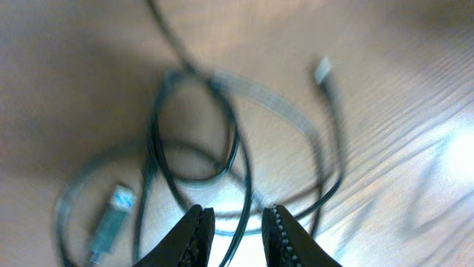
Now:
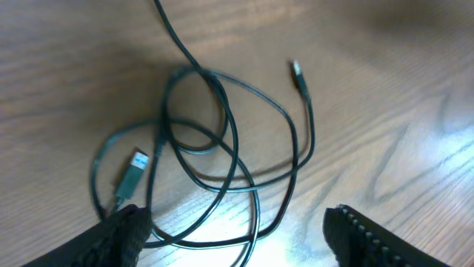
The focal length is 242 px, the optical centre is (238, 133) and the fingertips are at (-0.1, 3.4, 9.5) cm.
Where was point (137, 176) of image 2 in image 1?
[118, 221]
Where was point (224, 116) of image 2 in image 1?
[232, 134]
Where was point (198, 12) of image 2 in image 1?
out of view
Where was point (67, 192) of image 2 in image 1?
[25, 242]
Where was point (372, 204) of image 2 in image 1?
[408, 235]
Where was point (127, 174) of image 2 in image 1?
[104, 217]
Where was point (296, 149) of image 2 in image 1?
[321, 172]
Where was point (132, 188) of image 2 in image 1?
[112, 238]
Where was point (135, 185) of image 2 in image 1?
[116, 233]
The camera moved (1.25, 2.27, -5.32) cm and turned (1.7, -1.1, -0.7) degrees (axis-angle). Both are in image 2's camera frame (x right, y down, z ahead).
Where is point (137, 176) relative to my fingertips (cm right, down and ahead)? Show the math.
In image 1: (118, 221)
Lens distortion: small
Without the rotation = (118, 221) rotated by (-1.7, 1.1, 0.7) degrees = (121, 227)
Shift in y = 227 - 176 = 51 px
Pixels from centre = 227 - 133 = 94 px
Depth = (focal length * move down - pixels from centre * move ahead) / shift = (242 * 2.27 - 94 * (-5.32)) / 51 = (549.34 - (-500.08)) / 51 = 1049.42 / 51 = 20.6 cm
Right of the camera = (x - centre x) * depth / focal length = (137 - 238) * 20.6 / 242 = -8.6 cm
Down from the camera = (y - centre y) * depth / focal length = (176 - 133) * 20.6 / 242 = 3.7 cm
From the fingertips = (right, down, depth) - fingertips = (-8.6, 3.7, 20.6) - (-0.1, 3.4, 9.5) = (-8.5, 0.3, 11.1) cm
Would closing now pinch that exact spot? no
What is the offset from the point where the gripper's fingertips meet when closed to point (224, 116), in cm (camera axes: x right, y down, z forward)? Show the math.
In image 1: (232, 134)
Lens distortion: small
Without the rotation = (232, 134) rotated by (-1.7, 1.1, 0.7) degrees = (237, 141)
Shift in y = 141 - 116 = 25 px
Pixels from centre = 141 - 133 = 8 px
Depth = (focal length * move down - pixels from centre * move ahead) / shift = (242 * 2.27 - 8 * (-5.32)) / 25 = (549.34 - (-42.56)) / 25 = 591.9 / 25 = 23.7 cm
Right of the camera = (x - centre x) * depth / focal length = (224 - 238) * 23.7 / 242 = -1.4 cm
Down from the camera = (y - centre y) * depth / focal length = (116 - 133) * 23.7 / 242 = -1.7 cm
From the fingertips = (right, down, depth) - fingertips = (-1.4, -1.7, 23.7) - (-0.1, 3.4, 9.5) = (-1.3, -5.1, 14.2) cm
Would closing now pinch that exact spot? no
